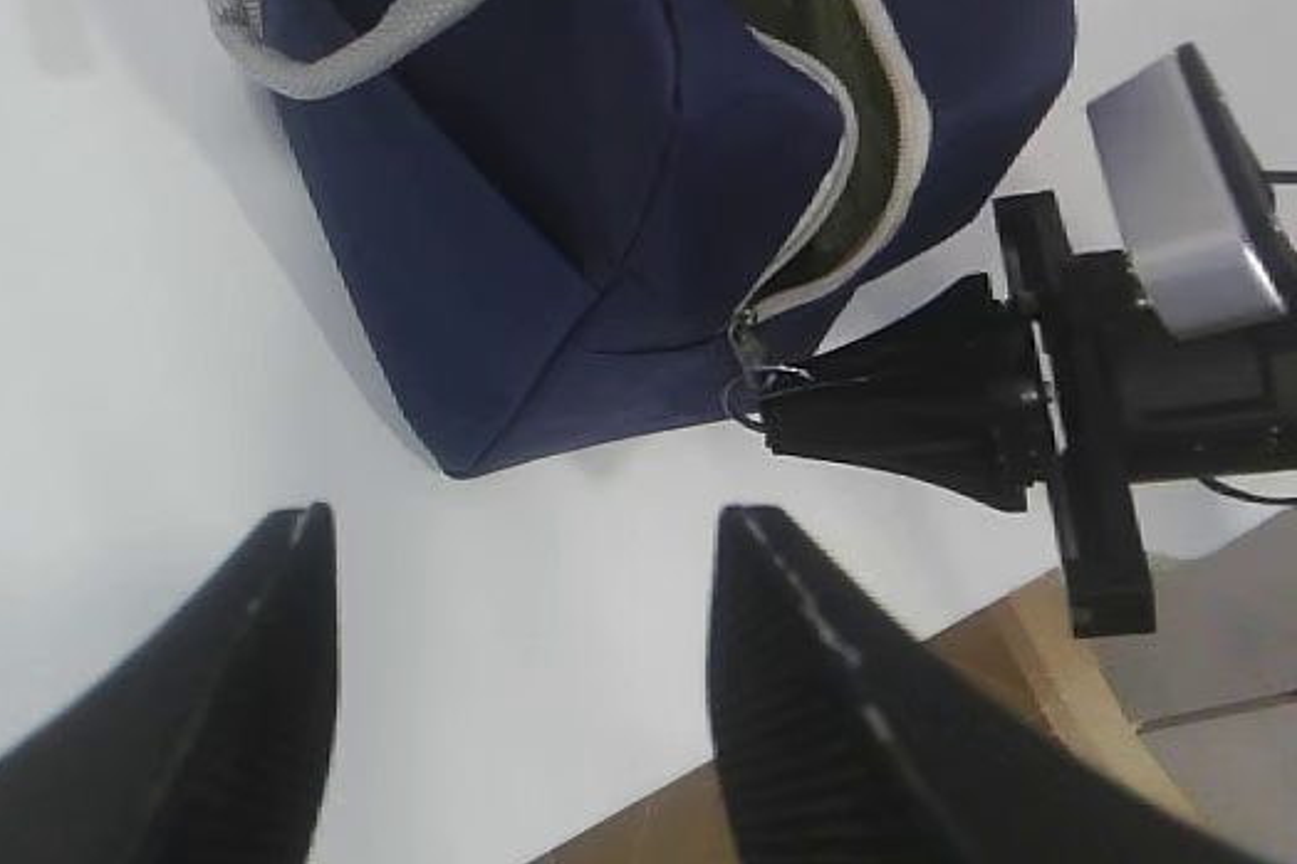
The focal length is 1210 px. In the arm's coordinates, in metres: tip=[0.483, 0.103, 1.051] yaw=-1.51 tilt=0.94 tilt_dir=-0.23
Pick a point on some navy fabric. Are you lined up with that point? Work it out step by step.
Navy fabric: pixel (558, 199)
Going straight down, the gripper lands at: (162, 835)
Offset right in the image ≈ 0.062 m
Offset up in the image ≈ 0.140 m
Image right, in the arm's axes = (cos(yaw), sin(yaw)) = (cos(-1.51), sin(-1.51)) = (0.061, -0.998)
Image up, in the arm's axes = (-sin(yaw), cos(yaw)) = (0.998, 0.061)
Move = offset right × image right + offset up × image up = 0.062 × (0.061, -0.998) + 0.140 × (0.998, 0.061) = (0.144, -0.053) m
Goal = tip + move = (0.483, 0.103) + (0.144, -0.053) = (0.627, 0.050) m
Distance to move = √(0.144² + (-0.053)²) = 0.153 m
Lined up (within 0.02 m)? 0.153 ≥ 0.02, so no
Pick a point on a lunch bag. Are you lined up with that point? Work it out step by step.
Lunch bag: pixel (649, 28)
Going straight down, the gripper lands at: (162, 835)
Offset right in the image ≈ 0.056 m
Offset up in the image ≈ 0.144 m
Image right, in the arm's axes = (cos(yaw), sin(yaw)) = (cos(-1.51), sin(-1.51)) = (0.061, -0.998)
Image up, in the arm's axes = (-sin(yaw), cos(yaw)) = (0.998, 0.061)
Move = offset right × image right + offset up × image up = 0.056 × (0.061, -0.998) + 0.144 × (0.998, 0.061) = (0.147, -0.047) m
Goal = tip + move = (0.483, 0.103) + (0.147, -0.047) = (0.630, 0.056) m
Distance to move = √(0.147² + (-0.047)²) = 0.154 m
Lined up (within 0.02 m)? 0.154 ≥ 0.02, so no
